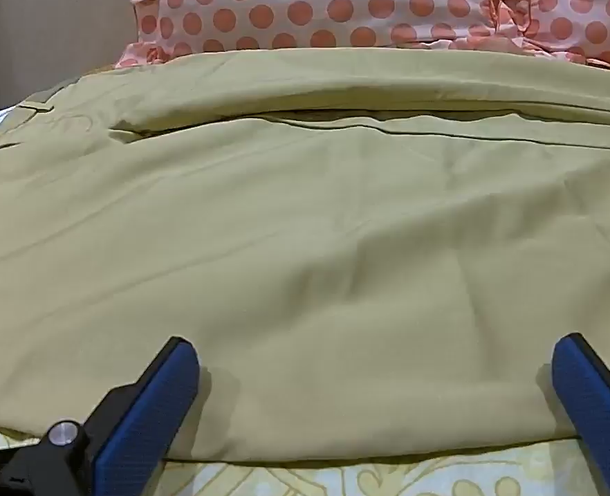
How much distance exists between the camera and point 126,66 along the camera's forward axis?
508mm

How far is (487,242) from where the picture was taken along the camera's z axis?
0.496 ft

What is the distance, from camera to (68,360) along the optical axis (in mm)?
122

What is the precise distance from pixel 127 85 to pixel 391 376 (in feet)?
1.31

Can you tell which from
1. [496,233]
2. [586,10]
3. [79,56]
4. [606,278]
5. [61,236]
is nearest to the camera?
[606,278]

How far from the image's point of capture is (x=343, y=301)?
0.444 feet

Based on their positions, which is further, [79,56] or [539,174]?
[79,56]

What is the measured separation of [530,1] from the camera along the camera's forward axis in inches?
16.40

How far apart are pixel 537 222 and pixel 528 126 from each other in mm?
106

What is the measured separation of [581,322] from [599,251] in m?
0.04

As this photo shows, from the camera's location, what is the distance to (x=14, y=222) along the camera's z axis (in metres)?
0.19

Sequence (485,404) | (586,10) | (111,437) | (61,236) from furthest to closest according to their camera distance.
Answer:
(586,10) → (61,236) → (485,404) → (111,437)

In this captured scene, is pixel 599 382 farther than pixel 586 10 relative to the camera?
No

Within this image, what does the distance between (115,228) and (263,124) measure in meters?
0.12

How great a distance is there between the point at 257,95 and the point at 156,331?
6.95 inches

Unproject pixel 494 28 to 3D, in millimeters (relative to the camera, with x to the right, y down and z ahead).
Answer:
(213, -259, 413)

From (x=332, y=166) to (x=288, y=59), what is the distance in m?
0.22

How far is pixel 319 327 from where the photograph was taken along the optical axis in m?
0.13

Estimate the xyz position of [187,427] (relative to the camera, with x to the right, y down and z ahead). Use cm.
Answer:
(-3.3, 4.8, 10.5)

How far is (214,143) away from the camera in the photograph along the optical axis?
237mm

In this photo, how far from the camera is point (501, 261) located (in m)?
0.14

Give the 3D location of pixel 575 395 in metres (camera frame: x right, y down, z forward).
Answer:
(0.064, 0.037, 0.083)
